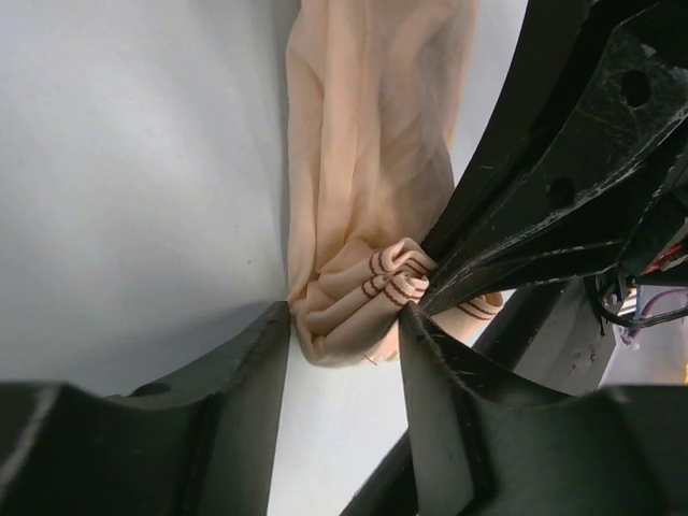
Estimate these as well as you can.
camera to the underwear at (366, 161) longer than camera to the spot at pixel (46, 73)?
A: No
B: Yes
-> B
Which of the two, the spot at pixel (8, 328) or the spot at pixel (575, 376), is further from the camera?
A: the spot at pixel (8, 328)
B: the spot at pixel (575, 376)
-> B
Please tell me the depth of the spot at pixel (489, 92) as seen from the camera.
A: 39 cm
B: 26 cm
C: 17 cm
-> B
